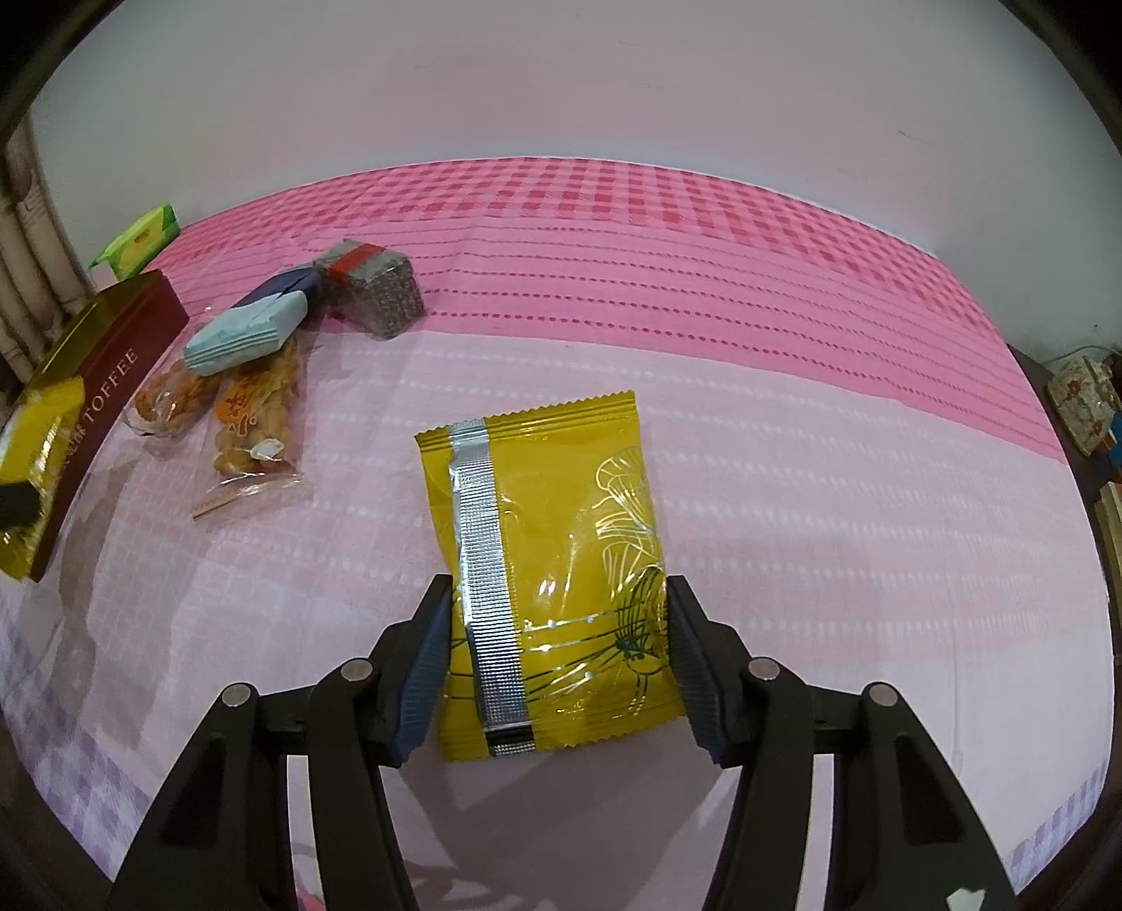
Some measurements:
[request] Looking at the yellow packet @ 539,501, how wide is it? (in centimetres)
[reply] 5 cm
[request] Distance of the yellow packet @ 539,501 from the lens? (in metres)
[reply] 0.12 m
